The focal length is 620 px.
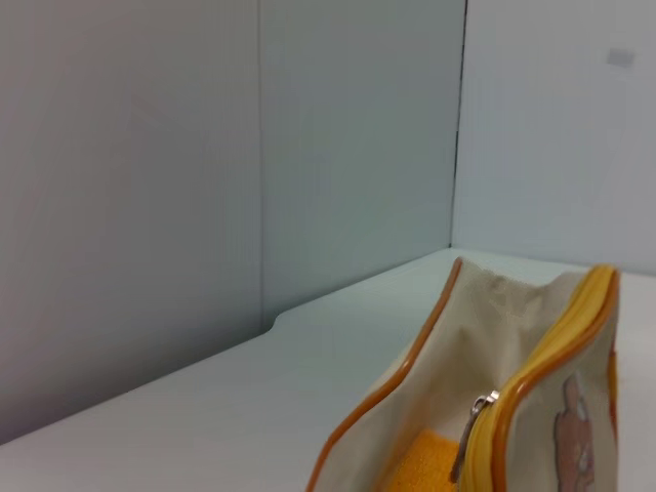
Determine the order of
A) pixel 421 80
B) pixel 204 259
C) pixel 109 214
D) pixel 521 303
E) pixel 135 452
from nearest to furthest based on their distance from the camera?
pixel 521 303, pixel 135 452, pixel 109 214, pixel 204 259, pixel 421 80

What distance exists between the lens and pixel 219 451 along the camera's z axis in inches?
14.51

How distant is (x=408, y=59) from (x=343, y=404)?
47.4cm

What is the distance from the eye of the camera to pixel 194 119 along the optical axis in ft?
1.616

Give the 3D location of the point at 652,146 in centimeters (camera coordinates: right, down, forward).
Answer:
(39.6, -12.3, 75.4)

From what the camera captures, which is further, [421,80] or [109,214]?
[421,80]

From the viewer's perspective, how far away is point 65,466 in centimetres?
35.1

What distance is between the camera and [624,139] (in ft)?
2.527

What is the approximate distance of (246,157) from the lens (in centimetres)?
54.7

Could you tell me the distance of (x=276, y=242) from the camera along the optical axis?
23.44 inches

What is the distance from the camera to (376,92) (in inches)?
27.81

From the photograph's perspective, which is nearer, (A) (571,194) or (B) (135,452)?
(B) (135,452)

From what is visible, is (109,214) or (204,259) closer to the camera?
(109,214)

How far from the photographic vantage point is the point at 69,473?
34.4 centimetres

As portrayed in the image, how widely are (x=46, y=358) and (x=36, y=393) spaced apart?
0.077 feet

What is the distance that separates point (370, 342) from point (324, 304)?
10.8cm

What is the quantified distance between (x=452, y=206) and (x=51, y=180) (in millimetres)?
619

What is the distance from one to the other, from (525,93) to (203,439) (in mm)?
645

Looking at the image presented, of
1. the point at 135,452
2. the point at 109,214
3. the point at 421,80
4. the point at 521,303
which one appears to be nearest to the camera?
the point at 521,303

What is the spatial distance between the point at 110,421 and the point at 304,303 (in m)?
0.274

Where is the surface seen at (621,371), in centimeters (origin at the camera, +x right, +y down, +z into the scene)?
(23.5, 9.6, 49.4)

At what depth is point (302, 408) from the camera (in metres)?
0.422

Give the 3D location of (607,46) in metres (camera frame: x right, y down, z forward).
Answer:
(0.347, -0.246, 0.765)
